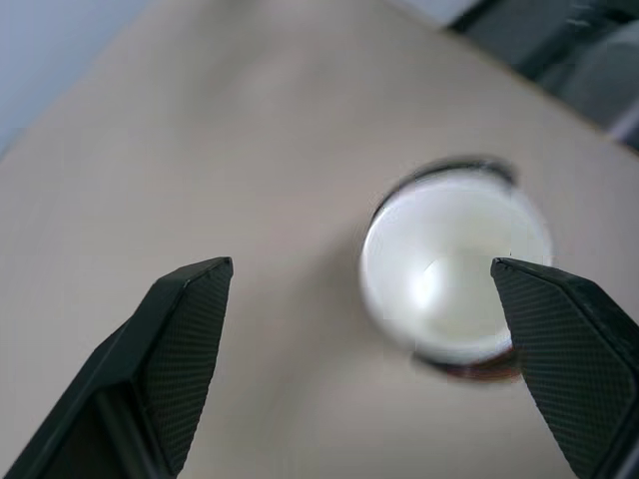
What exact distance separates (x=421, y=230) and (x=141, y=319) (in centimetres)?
14.7

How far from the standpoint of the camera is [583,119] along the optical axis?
267mm

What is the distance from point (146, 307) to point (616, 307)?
3.29 inches

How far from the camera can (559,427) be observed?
0.076m

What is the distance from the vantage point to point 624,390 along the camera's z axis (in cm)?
5.9

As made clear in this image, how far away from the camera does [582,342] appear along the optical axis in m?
0.068

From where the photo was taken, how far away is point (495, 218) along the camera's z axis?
6.80 inches

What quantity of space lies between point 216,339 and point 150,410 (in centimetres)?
3.1

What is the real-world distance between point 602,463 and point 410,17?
36.4cm

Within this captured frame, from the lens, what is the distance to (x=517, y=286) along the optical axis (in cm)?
9.2

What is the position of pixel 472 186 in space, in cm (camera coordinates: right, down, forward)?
(6.8, -2.5, 17.5)

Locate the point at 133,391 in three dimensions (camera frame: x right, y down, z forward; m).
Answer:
(-0.027, 0.022, 0.057)

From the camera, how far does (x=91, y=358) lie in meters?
0.063

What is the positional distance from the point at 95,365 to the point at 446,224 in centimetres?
15.9

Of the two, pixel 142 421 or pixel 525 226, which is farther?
pixel 525 226

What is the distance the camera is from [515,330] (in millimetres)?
94

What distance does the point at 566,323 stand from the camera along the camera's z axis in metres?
0.073

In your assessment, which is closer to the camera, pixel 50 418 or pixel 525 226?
pixel 50 418

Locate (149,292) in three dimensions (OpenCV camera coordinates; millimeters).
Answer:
(-32, 10, 74)

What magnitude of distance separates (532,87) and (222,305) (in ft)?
0.963
